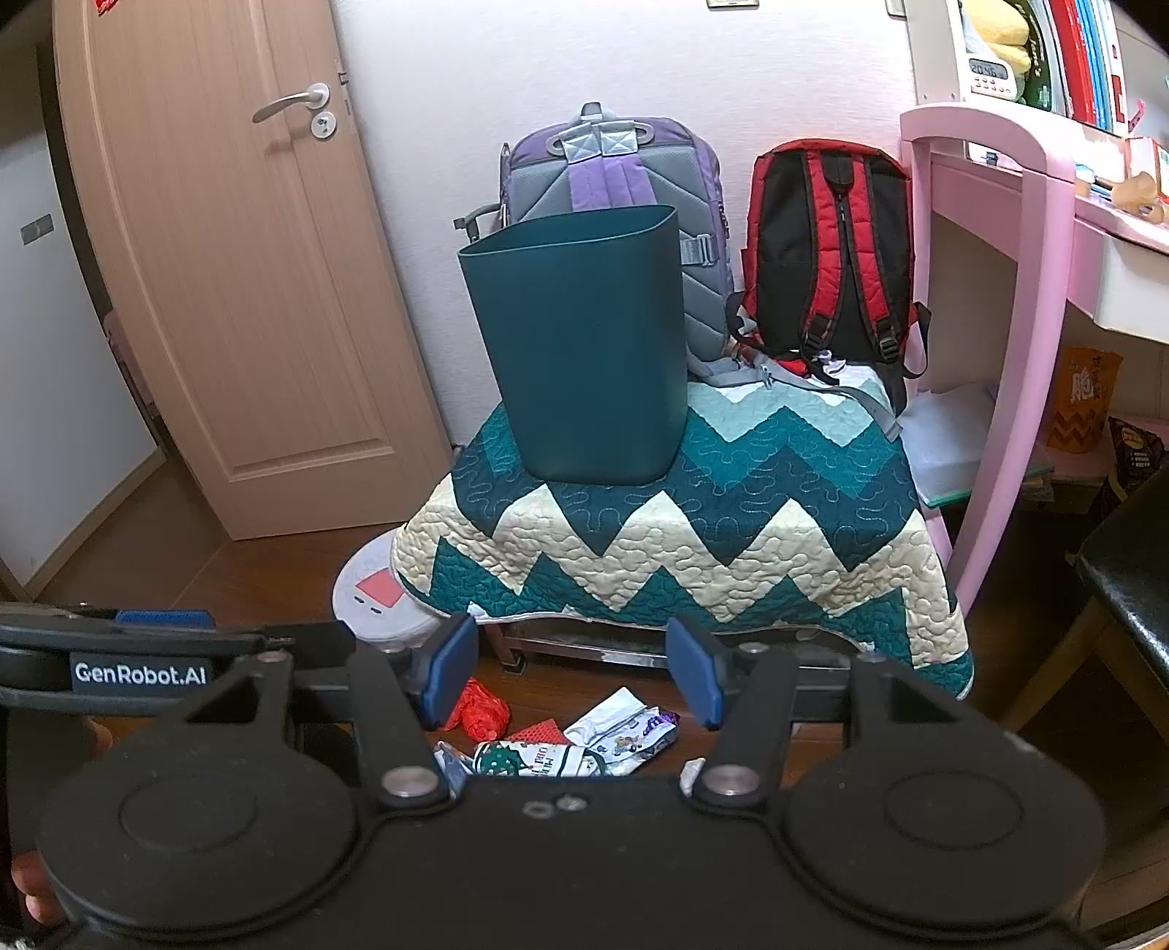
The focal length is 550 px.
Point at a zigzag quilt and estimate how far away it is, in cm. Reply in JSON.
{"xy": [785, 512], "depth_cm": 55.7}
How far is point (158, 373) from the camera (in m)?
1.04
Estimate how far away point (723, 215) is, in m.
0.69
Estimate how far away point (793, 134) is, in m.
0.68
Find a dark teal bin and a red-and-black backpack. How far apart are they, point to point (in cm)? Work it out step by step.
Dark teal bin: at (578, 298), depth ≈ 49.8 cm
Red-and-black backpack: at (830, 222), depth ≈ 67.8 cm
Offset across the image ≈ 43.9 cm
Depth offset = 67.8 − 49.8 = 18.0 cm
Total distance = √(offset across the image² + depth offset²) = √(43.9² + 18.0²) = 47.4 cm
